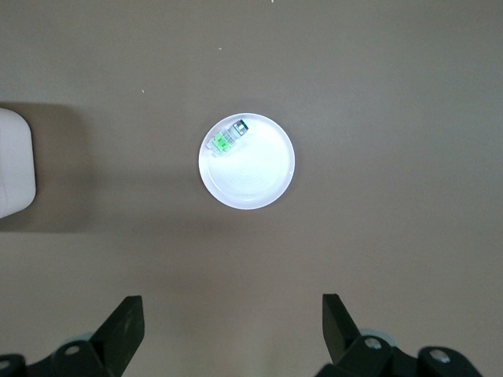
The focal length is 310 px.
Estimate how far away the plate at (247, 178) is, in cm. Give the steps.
Real size ≈ 18.5 cm
Opposite edges: (246, 113), (246, 209)
Apparent size = 209 − 113 = 96 px
Distance = focal length × real size ÷ apparent size = 310 × 18.5 ÷ 96 = 59.7 cm
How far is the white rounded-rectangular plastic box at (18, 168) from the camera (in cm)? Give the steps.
Real size ≈ 17.7 cm
Opposite edges: (18, 115), (18, 210)
Apparent size = 210 − 115 = 95 px
Distance = focal length × real size ÷ apparent size = 310 × 17.7 ÷ 95 = 57.8 cm
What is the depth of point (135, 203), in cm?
61.2
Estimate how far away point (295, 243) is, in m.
0.625
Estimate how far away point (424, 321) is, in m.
0.652
